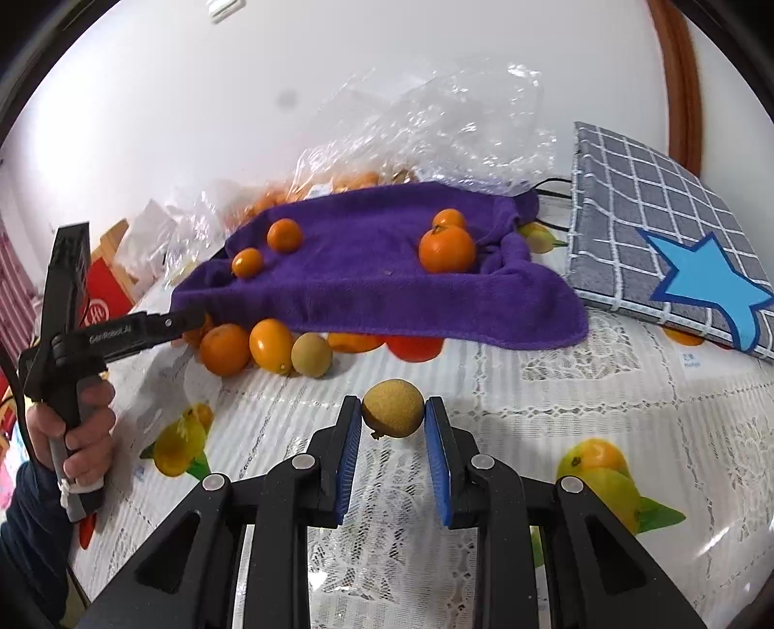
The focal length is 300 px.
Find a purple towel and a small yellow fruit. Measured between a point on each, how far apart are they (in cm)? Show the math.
Purple towel: pixel (364, 228), depth: about 32.9 cm
Small yellow fruit: pixel (393, 405), depth: about 10.8 cm
Gap in the image plane: about 14.8 cm
Depth gap = 32.9 - 10.8 = 22.1 cm
Straight-line distance = sqrt(gap in the image plane^2 + depth gap^2) = sqrt(14.8^2 + 22.1^2) = 26.6 cm
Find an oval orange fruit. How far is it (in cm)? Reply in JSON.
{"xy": [270, 337], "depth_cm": 18.6}
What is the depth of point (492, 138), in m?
0.29
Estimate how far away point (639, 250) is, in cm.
17.9
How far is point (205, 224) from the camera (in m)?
0.41
